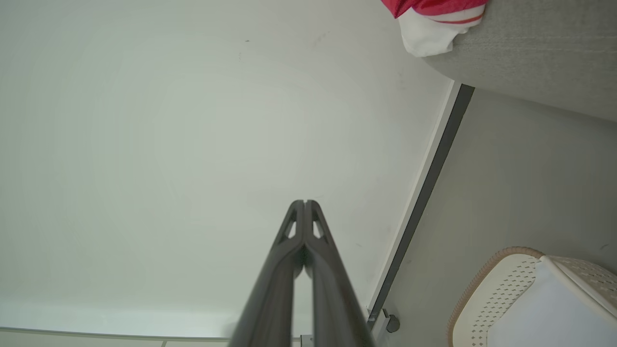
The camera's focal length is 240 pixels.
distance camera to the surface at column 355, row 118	63.0 centimetres
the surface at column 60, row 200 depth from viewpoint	68.9 centimetres
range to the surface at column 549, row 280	37.1 centimetres
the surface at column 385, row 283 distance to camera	98.2 centimetres
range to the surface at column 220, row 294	97.4 centimetres
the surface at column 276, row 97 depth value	59.1 centimetres
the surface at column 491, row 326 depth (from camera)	46.1 centimetres
